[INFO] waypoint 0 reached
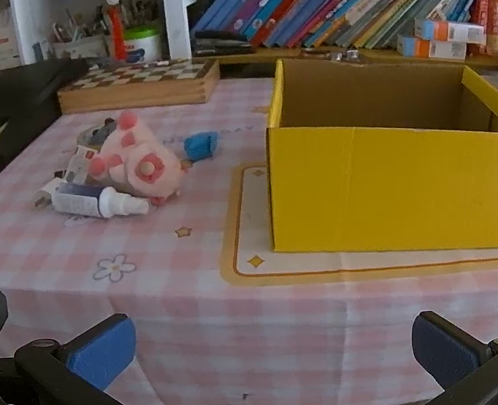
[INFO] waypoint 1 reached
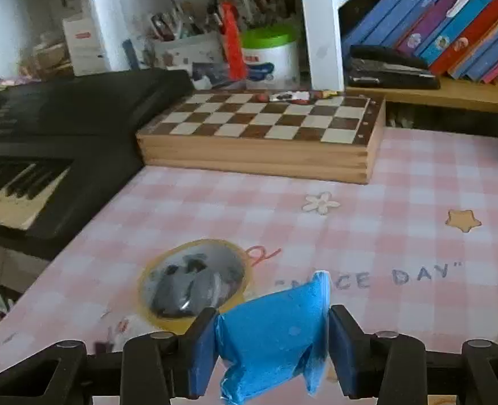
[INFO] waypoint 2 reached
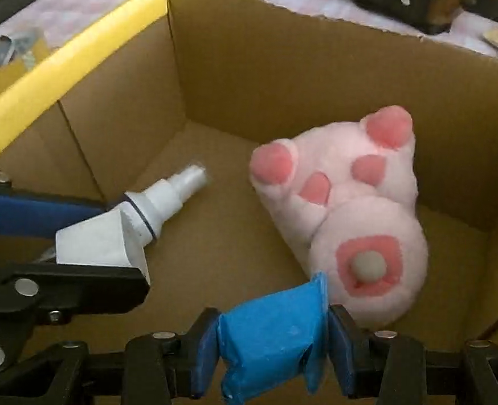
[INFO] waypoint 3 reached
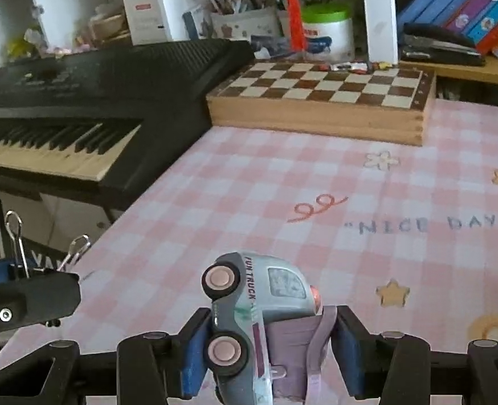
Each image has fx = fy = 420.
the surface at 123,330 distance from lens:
13 in
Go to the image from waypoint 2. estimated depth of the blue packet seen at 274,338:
5 in
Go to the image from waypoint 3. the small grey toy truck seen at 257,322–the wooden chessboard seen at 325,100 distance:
16 in
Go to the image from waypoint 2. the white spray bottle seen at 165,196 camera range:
10 in
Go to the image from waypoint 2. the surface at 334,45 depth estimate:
8 in
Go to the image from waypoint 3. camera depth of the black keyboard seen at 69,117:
26 in
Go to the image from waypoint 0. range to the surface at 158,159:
17 in
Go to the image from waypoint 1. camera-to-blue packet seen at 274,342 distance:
5 in
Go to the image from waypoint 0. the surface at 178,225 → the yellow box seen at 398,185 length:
8 in
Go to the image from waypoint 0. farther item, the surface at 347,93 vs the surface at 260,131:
The surface at 260,131
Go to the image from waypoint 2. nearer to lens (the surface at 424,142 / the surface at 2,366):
The surface at 2,366
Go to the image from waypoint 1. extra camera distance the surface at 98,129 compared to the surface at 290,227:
7 in
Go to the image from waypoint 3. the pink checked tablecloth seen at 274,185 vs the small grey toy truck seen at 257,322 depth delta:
13 in
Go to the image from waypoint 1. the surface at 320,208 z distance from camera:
16 in
